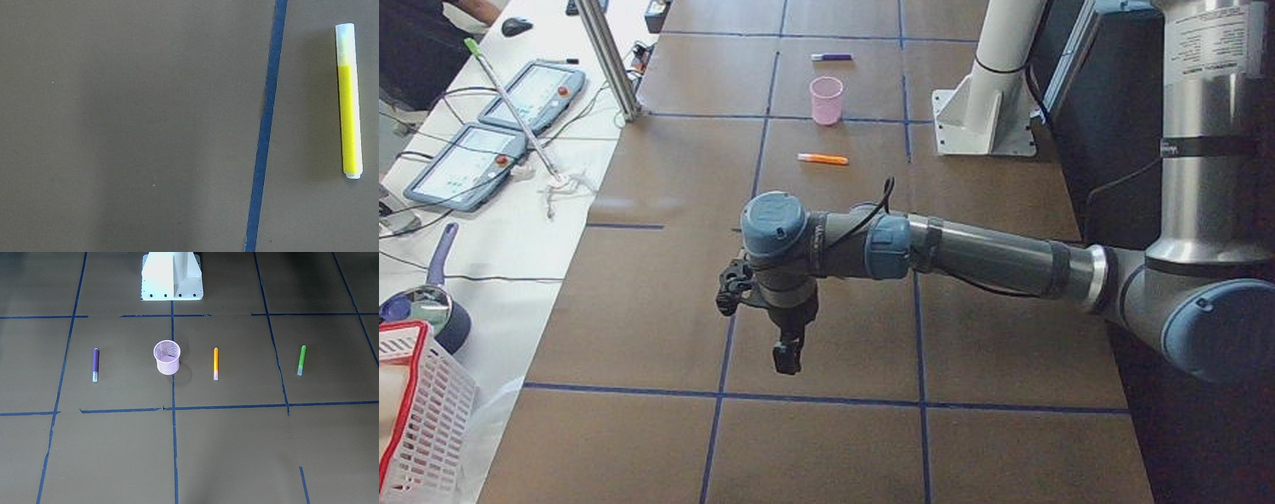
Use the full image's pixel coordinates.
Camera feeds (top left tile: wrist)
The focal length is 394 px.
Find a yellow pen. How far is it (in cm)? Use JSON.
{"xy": [348, 101], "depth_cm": 33.7}
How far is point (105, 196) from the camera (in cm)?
35.8
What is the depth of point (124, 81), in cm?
35.5
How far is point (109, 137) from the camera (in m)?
0.356
